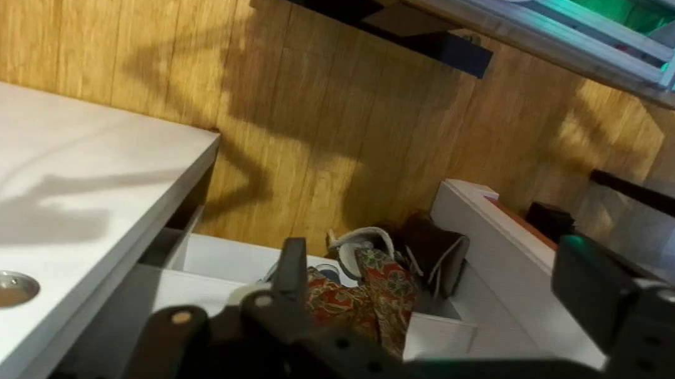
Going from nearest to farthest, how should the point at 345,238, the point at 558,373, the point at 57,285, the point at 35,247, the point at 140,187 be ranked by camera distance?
1. the point at 558,373
2. the point at 57,285
3. the point at 35,247
4. the point at 140,187
5. the point at 345,238

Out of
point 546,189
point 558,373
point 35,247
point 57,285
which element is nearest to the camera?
point 558,373

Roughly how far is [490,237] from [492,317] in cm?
17.9

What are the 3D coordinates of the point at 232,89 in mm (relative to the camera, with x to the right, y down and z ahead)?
(-280, -268, 1241)

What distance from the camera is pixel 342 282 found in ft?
3.61

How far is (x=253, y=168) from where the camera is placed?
1.31m

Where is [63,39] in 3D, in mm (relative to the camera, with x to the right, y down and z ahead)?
(-672, -367, 1148)

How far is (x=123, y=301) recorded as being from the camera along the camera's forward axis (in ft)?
2.99

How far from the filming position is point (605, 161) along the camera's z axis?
1.44 metres

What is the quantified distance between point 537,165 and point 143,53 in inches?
46.02

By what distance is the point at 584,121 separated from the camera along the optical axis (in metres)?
1.40

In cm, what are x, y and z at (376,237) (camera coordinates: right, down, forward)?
(10.0, 12.4, 117.3)

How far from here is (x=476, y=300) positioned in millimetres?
1033

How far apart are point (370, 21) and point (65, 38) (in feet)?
2.45

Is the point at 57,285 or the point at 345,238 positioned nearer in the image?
the point at 57,285

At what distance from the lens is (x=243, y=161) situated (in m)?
1.30

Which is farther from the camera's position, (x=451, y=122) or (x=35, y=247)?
(x=451, y=122)

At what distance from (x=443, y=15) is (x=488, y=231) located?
61.9 cm

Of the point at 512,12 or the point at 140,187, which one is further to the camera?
the point at 140,187

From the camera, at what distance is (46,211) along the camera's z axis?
1.881ft

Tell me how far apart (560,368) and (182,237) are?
1.07m

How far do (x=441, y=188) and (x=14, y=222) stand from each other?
1.08 m

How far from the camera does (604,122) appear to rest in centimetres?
140.3
